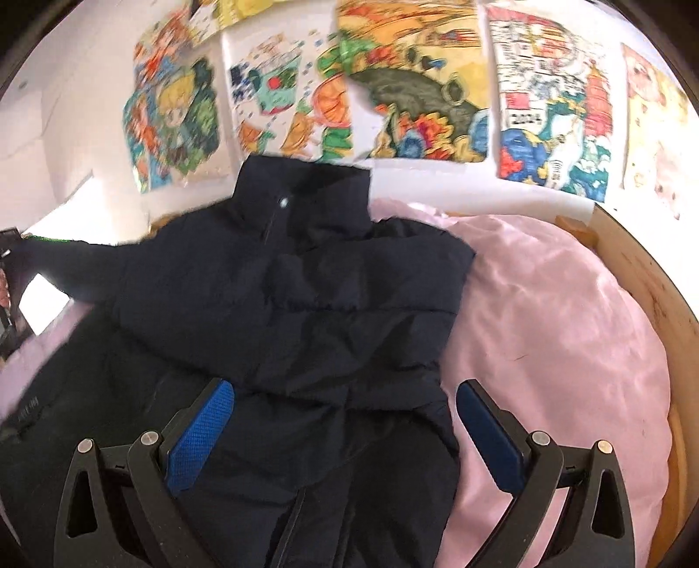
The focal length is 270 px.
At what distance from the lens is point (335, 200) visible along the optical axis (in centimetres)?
33.9

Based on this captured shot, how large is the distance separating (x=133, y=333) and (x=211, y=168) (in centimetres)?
47.7

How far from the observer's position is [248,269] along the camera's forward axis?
0.353m

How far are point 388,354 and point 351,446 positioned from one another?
3.59 inches

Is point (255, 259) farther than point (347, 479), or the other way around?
point (255, 259)

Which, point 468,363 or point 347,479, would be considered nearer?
point 347,479

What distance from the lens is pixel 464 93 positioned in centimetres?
31.1

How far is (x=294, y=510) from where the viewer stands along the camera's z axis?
144 mm

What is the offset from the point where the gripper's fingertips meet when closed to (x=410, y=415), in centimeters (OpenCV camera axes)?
(5.4, 5.9, 7.3)

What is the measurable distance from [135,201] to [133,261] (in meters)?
0.683

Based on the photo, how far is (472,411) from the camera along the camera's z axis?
91mm

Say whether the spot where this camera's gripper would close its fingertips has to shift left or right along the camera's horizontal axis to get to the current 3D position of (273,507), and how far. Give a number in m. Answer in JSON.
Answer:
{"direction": "left", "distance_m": 0.054}

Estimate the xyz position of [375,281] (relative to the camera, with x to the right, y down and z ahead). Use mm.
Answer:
(35, -23, 300)

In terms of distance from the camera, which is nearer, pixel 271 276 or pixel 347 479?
pixel 347 479

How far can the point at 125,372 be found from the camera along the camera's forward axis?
253mm

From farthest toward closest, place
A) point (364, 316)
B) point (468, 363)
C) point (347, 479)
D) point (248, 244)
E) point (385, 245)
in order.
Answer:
point (248, 244) → point (385, 245) → point (364, 316) → point (468, 363) → point (347, 479)

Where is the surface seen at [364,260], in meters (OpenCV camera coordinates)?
(0.024, -0.049, 0.316)

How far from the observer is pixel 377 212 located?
0.437 meters

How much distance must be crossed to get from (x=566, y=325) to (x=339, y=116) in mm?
490

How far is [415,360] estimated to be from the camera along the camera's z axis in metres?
0.227

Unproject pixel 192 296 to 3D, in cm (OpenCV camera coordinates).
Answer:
(-22.0, -0.6, 33.9)

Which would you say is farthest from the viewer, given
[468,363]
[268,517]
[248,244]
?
[248,244]

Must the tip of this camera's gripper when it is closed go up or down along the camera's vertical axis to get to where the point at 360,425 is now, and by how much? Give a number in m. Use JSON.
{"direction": "down", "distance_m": 0.067}

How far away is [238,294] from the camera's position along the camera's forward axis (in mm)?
337

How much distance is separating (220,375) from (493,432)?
0.259 m

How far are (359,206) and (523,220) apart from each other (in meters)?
0.265

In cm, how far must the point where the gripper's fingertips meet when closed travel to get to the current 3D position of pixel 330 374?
11.9
